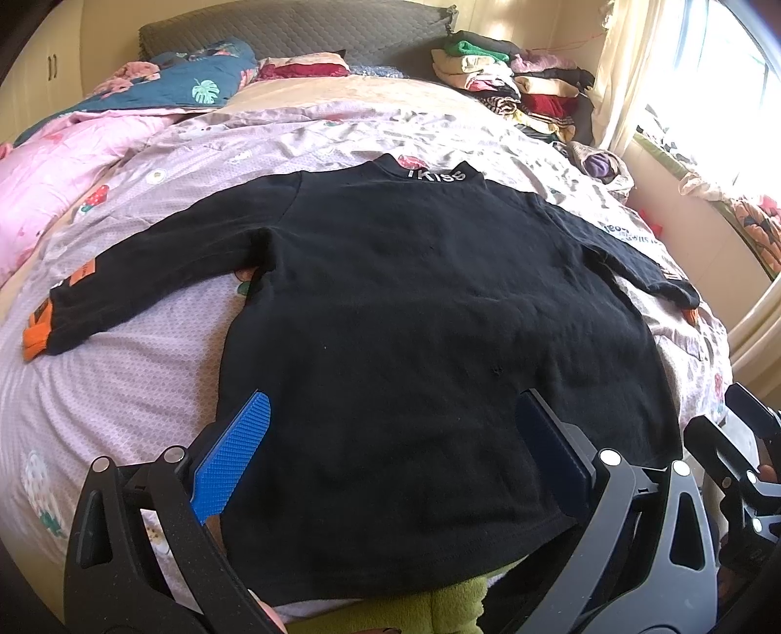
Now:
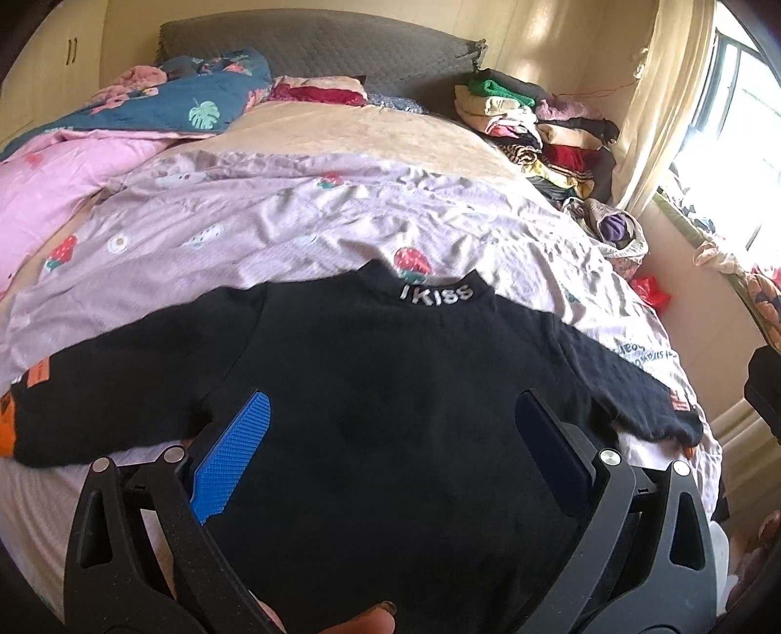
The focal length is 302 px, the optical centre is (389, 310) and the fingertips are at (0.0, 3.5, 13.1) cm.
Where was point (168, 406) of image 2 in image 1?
[222, 250]
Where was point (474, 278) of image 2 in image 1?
[465, 166]
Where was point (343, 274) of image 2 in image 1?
[361, 164]
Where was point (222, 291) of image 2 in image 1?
[265, 178]
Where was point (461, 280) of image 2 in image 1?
[454, 168]
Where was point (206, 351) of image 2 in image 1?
[255, 213]
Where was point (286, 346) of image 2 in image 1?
[323, 202]
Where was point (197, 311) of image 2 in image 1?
[246, 190]
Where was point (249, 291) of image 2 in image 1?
[288, 176]
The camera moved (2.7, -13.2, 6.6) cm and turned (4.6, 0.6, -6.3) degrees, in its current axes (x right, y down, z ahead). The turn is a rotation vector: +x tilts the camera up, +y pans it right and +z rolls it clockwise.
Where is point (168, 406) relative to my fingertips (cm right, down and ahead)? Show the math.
Same point in image 1: (222, 250)
Lens distortion: too large to triangulate
Depth by eye ≈ 17.6 cm
Right of the camera ≈ -16.9 cm
Down from the camera ≈ 7.4 cm
Offset = (right, down, depth) - fingertips = (-16.9, 7.4, 17.6) - (0.0, 3.5, 13.1) = (-16.9, 3.9, 4.5) cm
Would the fingertips close on that exact spot? no
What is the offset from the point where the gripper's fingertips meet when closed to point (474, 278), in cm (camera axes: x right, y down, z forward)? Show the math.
Same point in image 1: (465, 166)
Lens distortion: too large to triangulate
Depth by eye ≈ 36.4 cm
Right of the camera ≈ 10.5 cm
Down from the camera ≈ -4.0 cm
Offset = (right, down, depth) - fingertips = (10.5, -4.0, 36.4) - (0.0, 3.5, 13.1) = (10.5, -7.5, 23.3) cm
Would the fingertips close on that exact spot? no
